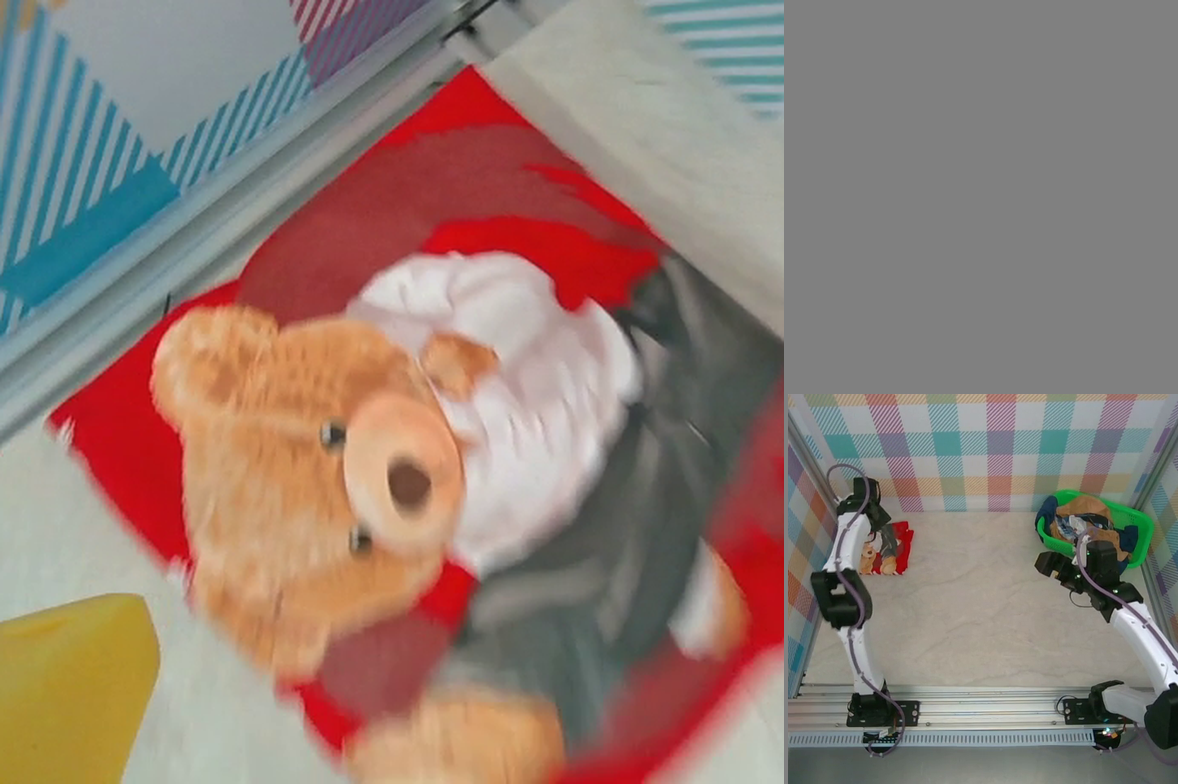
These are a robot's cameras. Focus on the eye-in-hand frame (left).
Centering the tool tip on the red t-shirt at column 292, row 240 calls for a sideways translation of 72 mm to the left.
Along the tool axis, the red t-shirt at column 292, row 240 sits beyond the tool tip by 179 mm.
